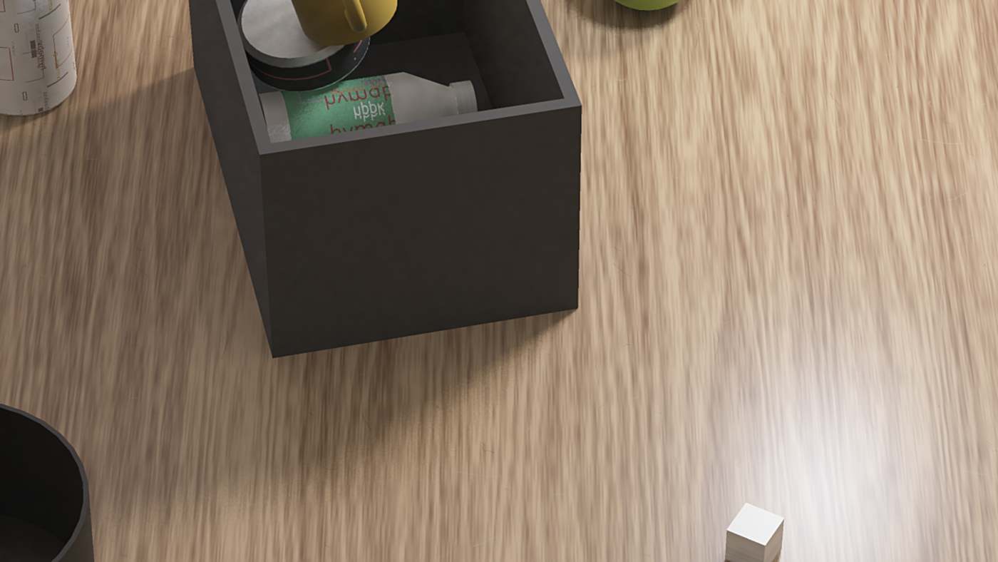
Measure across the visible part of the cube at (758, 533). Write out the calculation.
True size ≈ 3.4 cm
Endpoints: (726, 531), (782, 535)
Size in pixels = sqrt((782 - 726)^2 + (535 - 531)^2) = 56 px
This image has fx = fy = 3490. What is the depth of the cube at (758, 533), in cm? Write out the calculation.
Depth = focal length * true size / size in pixels = 3490 * 3.4 / 56 = 211.9 cm
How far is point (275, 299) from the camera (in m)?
2.18
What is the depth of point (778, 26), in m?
2.46
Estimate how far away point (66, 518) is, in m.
2.07
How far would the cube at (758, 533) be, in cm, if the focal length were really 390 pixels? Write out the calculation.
Depth = focal length * true size / size in pixels = 390 * 3.4 / 56 = 23.7 cm
